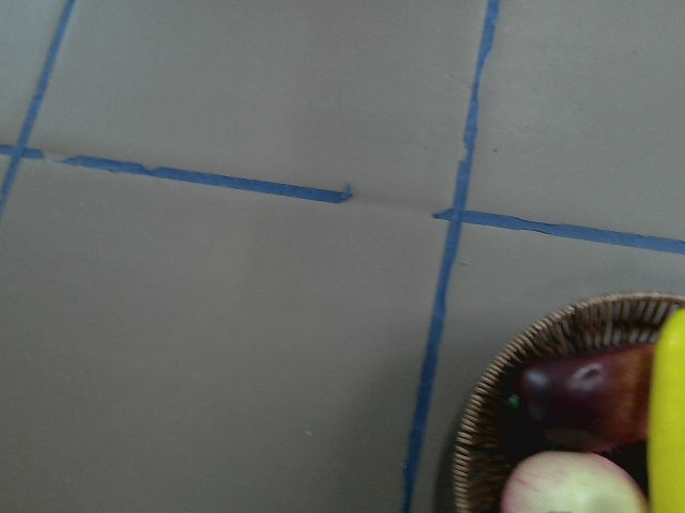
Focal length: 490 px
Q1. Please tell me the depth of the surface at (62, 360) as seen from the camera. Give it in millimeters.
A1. 402 mm

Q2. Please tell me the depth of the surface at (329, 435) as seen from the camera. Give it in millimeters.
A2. 364 mm

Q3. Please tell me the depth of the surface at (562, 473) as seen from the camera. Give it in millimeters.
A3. 278 mm

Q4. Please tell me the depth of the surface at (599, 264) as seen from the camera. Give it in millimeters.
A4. 364 mm

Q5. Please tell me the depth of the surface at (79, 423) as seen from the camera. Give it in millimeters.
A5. 390 mm

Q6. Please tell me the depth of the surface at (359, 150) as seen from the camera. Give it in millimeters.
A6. 408 mm

